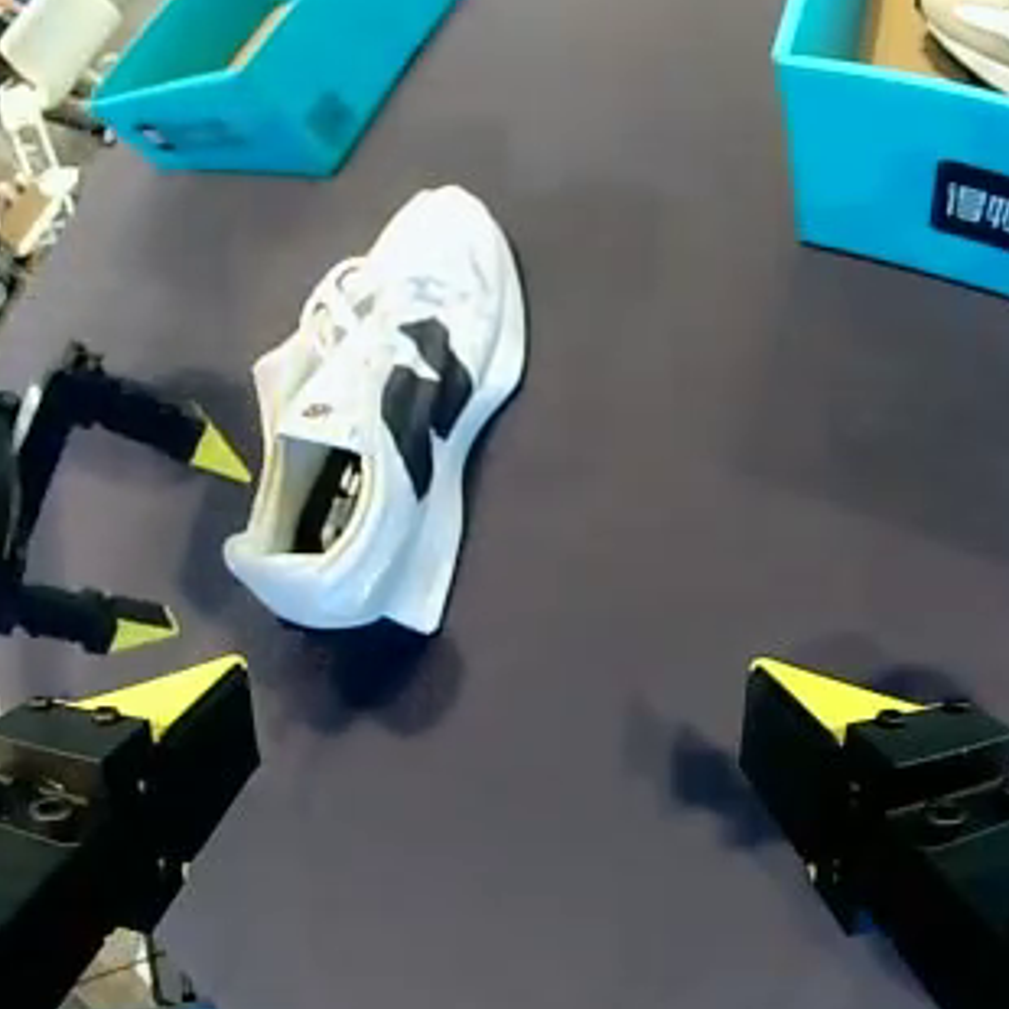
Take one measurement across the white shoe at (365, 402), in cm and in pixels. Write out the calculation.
True size ≈ 13.9 cm
Edges: (254, 366), (480, 440)
Size in pixels = sqrt((480 - 254)^2 + (440 - 366)^2) = 238 px
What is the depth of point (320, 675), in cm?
40.1
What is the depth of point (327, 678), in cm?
39.8
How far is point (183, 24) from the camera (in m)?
0.710
